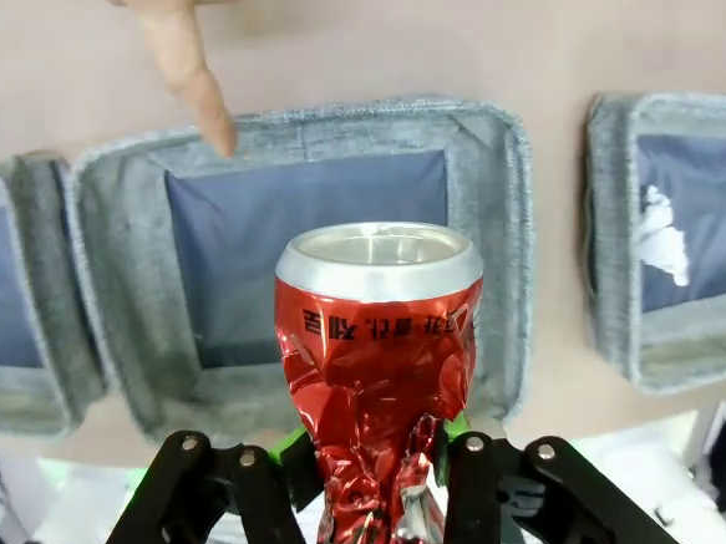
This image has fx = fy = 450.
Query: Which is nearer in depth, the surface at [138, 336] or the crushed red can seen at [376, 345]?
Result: Should be the crushed red can seen at [376, 345].
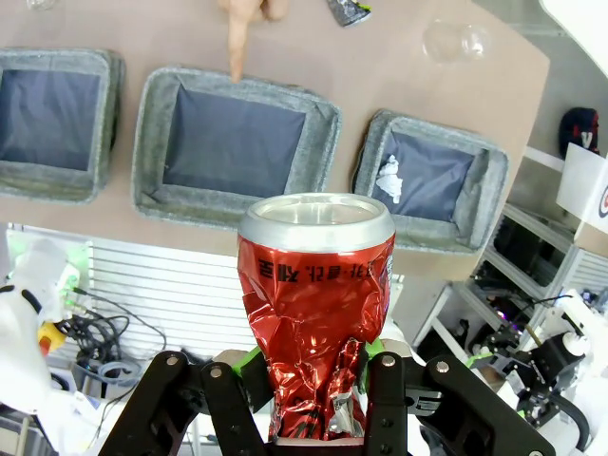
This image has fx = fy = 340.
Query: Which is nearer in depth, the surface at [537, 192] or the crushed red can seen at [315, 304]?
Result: Should be the crushed red can seen at [315, 304].
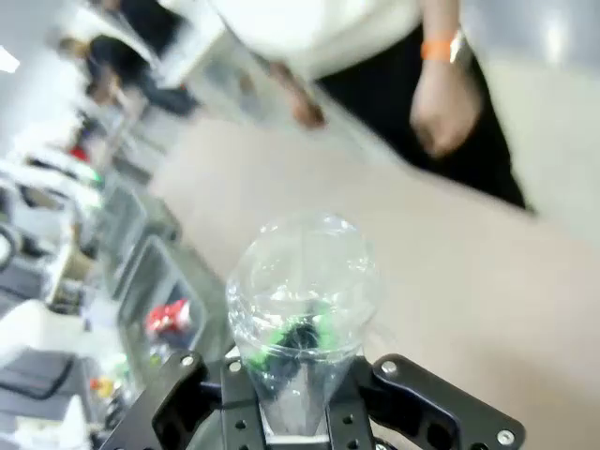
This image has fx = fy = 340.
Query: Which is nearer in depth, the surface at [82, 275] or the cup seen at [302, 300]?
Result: Should be the cup seen at [302, 300].
